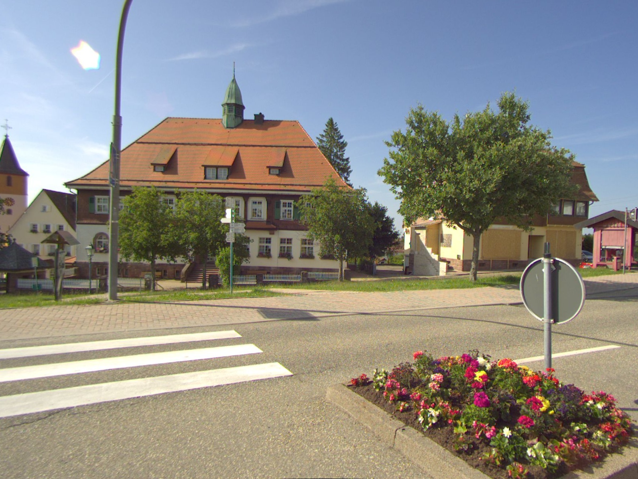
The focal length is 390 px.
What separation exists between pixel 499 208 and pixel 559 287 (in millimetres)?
10846

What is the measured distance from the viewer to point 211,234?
93.6 ft

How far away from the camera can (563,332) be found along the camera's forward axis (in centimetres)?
678

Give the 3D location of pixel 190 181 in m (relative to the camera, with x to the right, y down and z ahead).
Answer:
(-12.67, -5.51, 39.06)

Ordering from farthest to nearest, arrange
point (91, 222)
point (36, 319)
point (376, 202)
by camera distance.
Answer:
1. point (376, 202)
2. point (91, 222)
3. point (36, 319)

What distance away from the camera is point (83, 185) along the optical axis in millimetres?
38779

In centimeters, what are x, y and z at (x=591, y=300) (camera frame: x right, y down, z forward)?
(778, 167, 1110)

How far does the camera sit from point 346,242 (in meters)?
31.6

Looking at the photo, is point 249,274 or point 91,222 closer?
point 249,274

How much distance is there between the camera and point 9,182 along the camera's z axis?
234 ft

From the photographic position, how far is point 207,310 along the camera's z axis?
8156mm

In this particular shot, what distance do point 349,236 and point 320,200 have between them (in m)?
3.49

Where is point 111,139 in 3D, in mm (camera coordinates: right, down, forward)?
(-4402, -2046, 8399)

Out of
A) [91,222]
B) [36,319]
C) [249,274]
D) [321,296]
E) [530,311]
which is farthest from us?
[91,222]

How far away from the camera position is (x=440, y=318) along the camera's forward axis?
7935 mm

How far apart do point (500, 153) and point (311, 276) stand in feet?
73.2

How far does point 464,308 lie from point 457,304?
1.60 ft

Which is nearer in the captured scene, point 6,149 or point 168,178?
point 168,178

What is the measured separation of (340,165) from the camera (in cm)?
6777

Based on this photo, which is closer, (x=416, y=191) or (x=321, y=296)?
(x=321, y=296)

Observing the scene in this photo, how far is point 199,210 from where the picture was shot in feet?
106

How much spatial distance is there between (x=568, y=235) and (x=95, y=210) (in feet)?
157

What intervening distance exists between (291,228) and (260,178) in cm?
578
